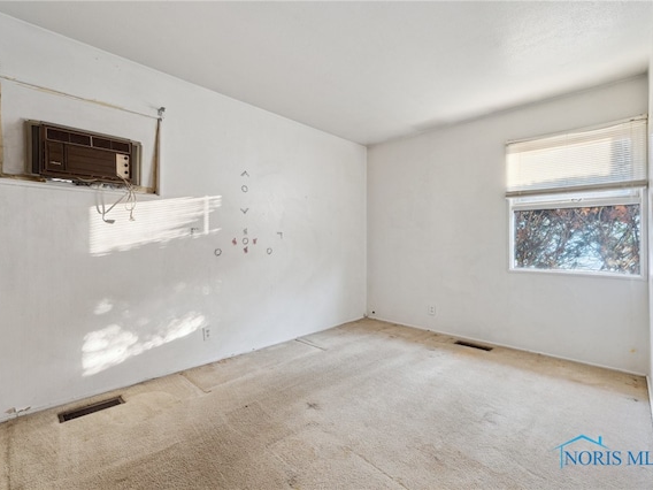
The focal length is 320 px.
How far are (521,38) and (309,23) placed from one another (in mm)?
1514

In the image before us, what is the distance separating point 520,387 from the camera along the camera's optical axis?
107 inches

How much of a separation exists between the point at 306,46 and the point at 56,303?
8.59ft

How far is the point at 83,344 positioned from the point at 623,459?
353 cm

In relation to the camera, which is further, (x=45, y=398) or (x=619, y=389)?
(x=619, y=389)

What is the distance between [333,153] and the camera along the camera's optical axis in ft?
14.7

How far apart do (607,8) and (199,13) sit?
2573mm

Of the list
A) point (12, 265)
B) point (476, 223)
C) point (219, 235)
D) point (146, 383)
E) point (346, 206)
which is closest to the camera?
point (12, 265)

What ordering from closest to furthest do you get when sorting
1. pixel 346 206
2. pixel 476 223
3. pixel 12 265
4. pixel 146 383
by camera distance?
pixel 12 265
pixel 146 383
pixel 476 223
pixel 346 206

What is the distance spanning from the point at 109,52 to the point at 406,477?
139 inches

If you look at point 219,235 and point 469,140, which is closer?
point 219,235

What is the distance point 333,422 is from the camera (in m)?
2.14

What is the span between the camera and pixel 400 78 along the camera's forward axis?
2.95 metres

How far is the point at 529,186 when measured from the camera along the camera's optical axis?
11.6 ft

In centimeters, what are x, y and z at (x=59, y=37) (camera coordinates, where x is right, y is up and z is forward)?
(-193, 150, 227)

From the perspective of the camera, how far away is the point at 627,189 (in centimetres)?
299

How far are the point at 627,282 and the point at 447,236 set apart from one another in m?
1.68

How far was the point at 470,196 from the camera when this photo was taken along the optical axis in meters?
3.95

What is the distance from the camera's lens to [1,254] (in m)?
2.05

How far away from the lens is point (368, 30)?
227 cm

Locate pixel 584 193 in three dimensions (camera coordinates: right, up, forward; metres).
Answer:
(2.48, 0.49, 3.23)

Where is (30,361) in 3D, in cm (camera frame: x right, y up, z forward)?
(-204, -80, 215)

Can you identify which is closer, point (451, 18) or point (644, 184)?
point (451, 18)
